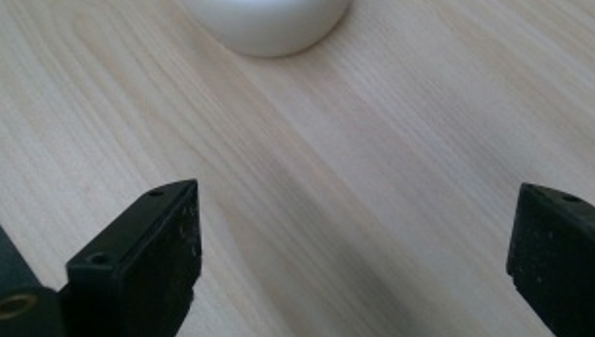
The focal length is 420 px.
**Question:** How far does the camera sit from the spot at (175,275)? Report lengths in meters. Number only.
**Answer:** 0.082

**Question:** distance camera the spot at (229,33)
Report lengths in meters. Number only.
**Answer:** 0.150

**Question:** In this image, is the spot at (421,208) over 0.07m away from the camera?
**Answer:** Yes.

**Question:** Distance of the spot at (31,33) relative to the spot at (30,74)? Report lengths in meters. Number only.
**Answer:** 0.019

